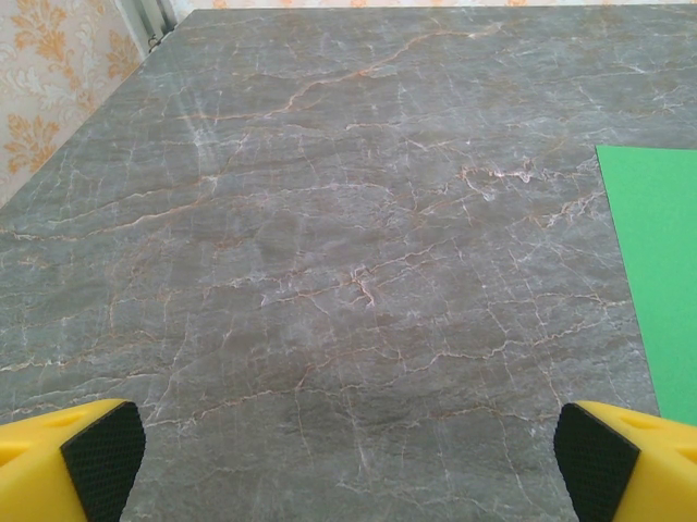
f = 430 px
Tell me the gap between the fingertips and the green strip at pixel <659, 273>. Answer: Something like 16.6 cm.
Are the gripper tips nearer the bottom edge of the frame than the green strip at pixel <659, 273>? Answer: Yes.
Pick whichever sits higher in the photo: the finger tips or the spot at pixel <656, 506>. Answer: The finger tips are higher in the photo.
